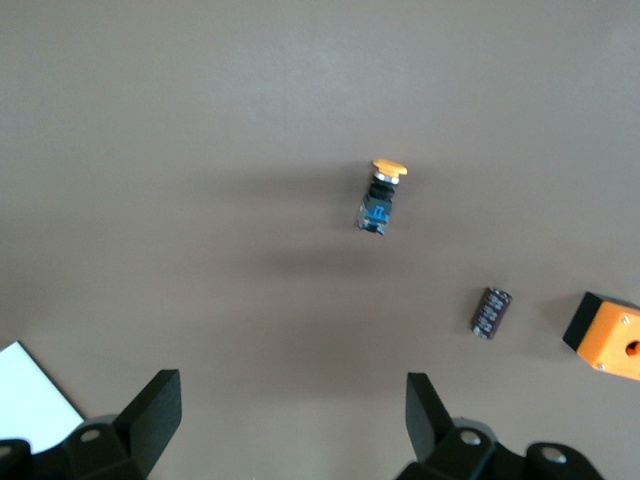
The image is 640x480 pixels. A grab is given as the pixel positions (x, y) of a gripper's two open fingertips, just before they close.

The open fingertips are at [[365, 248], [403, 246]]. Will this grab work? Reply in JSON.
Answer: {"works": false, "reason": "misses"}

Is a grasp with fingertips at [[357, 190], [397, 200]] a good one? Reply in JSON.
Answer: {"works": true}

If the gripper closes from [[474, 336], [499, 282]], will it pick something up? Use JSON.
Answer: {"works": true}

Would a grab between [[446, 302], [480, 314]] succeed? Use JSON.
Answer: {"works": false, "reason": "finger_hits_object"}

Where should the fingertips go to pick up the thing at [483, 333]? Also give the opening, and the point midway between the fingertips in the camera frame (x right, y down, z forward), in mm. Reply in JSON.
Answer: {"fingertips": [[474, 338], [502, 281]], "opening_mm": 86, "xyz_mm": [216, 90, 503]}

